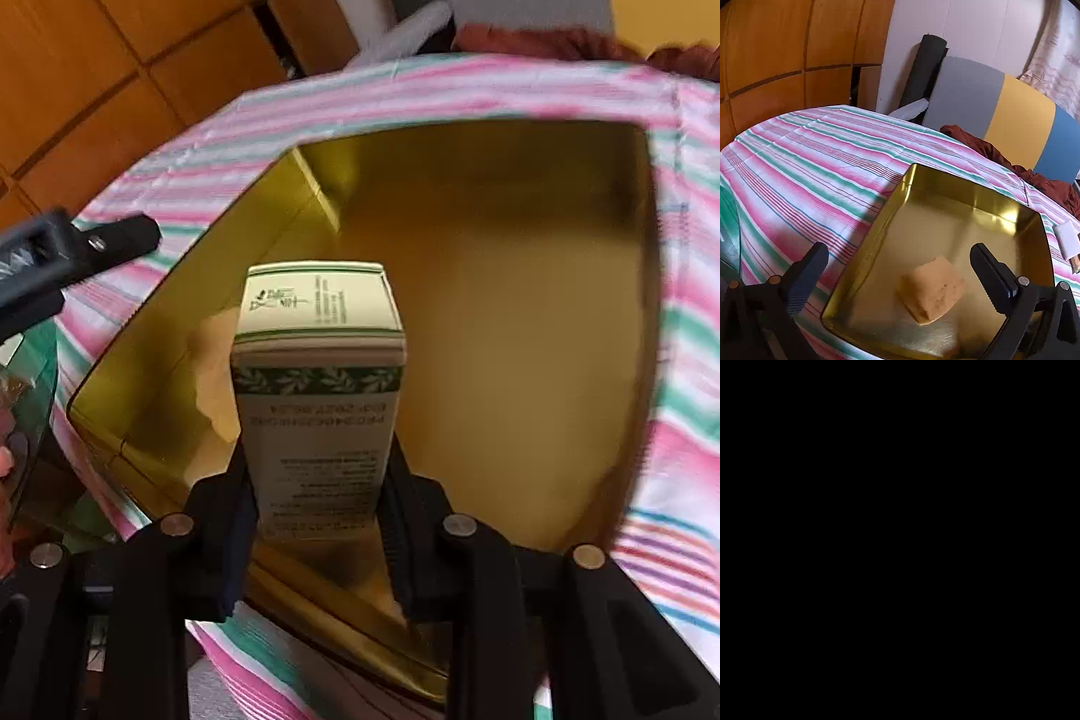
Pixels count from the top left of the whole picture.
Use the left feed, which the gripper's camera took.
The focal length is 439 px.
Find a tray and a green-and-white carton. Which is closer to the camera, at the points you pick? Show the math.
Tray: pixel (469, 163), depth ≈ 27.1 cm
Green-and-white carton: pixel (319, 370), depth ≈ 7.8 cm
Compare the depths: 7.8 < 27.1
Answer: green-and-white carton
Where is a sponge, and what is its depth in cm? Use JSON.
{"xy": [212, 370], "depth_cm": 27.9}
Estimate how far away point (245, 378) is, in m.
0.080
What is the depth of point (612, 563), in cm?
6.0
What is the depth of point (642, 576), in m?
0.099
